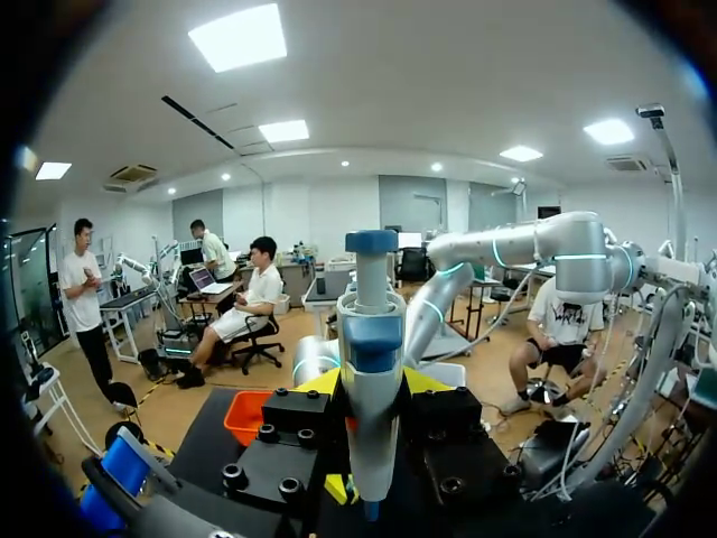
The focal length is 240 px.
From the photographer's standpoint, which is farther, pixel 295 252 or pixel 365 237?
pixel 295 252

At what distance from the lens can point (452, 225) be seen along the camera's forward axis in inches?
220.03

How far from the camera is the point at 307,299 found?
5.912 feet

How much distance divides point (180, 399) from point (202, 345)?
57.1cm

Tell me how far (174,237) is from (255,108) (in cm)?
485.8

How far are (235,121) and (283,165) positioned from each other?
184.9 centimetres

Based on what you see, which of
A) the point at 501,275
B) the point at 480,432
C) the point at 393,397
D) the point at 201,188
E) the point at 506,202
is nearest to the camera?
the point at 480,432

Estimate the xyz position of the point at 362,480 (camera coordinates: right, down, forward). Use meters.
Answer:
(-0.004, 0.108, 0.095)

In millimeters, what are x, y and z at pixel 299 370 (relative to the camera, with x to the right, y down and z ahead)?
(-134, 171, 418)

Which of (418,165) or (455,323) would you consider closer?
(455,323)

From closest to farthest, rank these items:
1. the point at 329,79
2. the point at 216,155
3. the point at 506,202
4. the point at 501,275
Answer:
the point at 329,79, the point at 216,155, the point at 501,275, the point at 506,202

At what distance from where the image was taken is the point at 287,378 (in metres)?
1.956

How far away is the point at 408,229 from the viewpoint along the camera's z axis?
5.454m

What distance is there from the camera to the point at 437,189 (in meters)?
5.374

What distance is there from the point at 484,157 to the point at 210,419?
4.887m

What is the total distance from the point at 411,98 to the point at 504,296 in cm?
289.7

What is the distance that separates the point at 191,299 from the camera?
1822 millimetres

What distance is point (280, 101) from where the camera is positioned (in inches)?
69.17

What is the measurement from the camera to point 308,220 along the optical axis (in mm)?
4945

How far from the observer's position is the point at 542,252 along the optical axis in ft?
1.287

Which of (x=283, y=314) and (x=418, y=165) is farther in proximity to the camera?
(x=418, y=165)

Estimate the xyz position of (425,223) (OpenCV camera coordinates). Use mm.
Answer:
(1320, -1365, 5487)

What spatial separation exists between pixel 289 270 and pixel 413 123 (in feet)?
9.596
